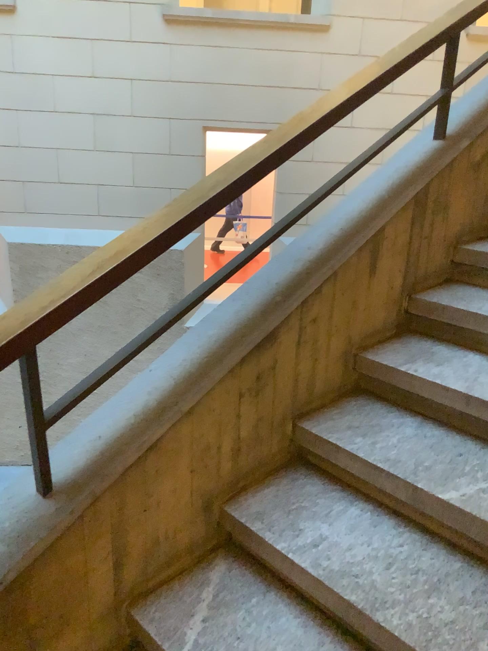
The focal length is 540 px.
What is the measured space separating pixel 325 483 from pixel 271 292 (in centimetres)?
61

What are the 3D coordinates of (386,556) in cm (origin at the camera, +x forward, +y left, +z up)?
(138, -37, -61)

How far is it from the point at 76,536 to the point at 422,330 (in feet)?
4.64

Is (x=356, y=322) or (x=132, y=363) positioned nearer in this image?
(x=132, y=363)

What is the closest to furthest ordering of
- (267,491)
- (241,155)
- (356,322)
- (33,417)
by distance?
(33,417)
(241,155)
(267,491)
(356,322)

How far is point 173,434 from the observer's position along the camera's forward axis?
4.55ft

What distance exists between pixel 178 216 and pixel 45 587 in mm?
911

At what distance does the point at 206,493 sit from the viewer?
1.53 m

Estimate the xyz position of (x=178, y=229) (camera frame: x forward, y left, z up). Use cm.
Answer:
(130, 16, 22)

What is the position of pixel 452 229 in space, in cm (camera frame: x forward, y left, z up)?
(218, -85, 36)

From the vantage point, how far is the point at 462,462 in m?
1.53

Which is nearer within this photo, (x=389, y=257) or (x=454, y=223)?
(x=389, y=257)

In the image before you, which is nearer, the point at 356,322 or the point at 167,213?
the point at 167,213

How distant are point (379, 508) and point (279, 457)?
13.6 inches

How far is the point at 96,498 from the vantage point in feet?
4.11

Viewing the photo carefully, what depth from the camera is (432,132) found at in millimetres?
2227

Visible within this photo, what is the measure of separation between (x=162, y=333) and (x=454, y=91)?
5.60ft

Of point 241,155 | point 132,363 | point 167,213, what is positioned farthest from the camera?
point 241,155

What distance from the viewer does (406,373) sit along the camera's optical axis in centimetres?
177

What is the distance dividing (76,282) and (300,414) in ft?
2.90

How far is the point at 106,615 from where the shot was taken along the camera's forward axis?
1.38 meters

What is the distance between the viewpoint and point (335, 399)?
187cm

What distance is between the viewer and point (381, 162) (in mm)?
2146
